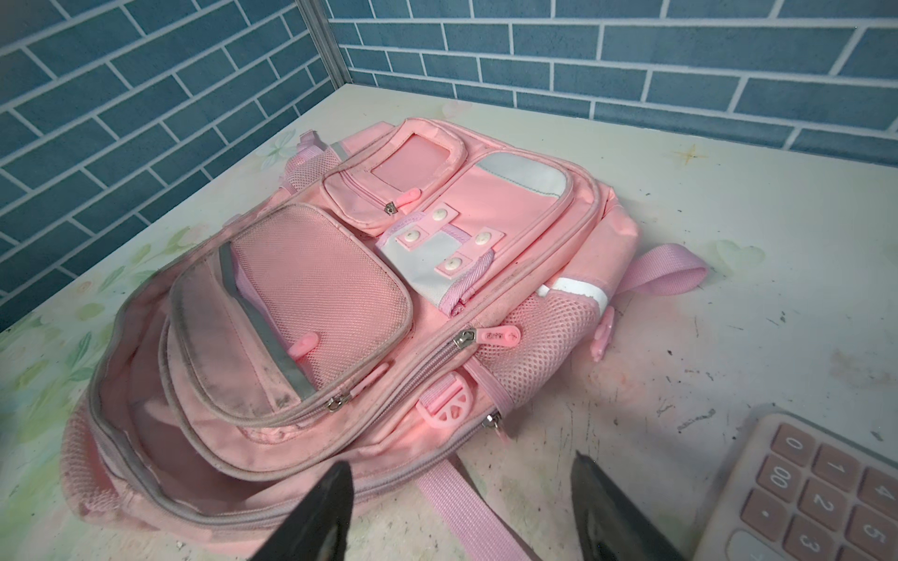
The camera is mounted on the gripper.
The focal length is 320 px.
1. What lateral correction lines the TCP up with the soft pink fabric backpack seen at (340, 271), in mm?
Left by 91 mm
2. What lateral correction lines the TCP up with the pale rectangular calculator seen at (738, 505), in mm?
Right by 156 mm
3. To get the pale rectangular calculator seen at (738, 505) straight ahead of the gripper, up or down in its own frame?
Down
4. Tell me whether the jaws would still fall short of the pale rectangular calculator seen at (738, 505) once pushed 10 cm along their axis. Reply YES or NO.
NO
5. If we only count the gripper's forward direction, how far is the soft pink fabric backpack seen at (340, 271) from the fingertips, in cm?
17.6 cm
